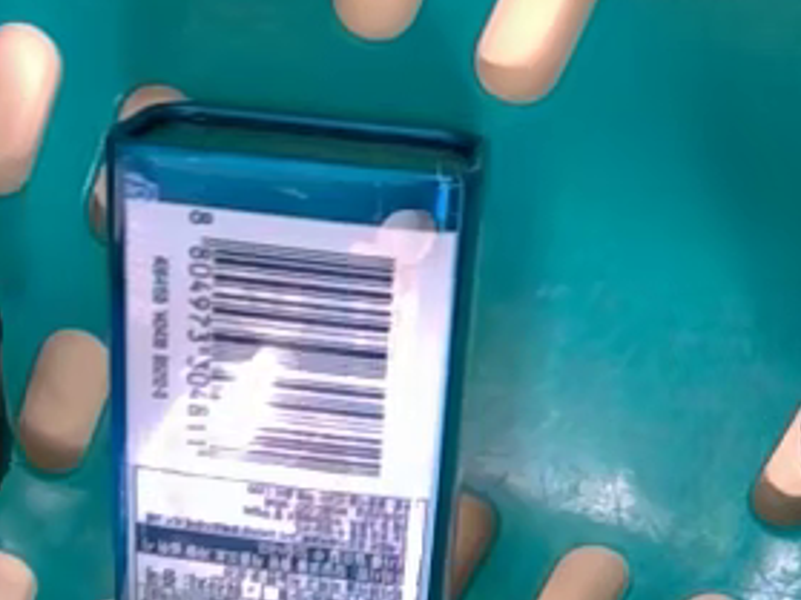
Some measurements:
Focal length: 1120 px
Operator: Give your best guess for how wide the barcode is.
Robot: 1.8cm
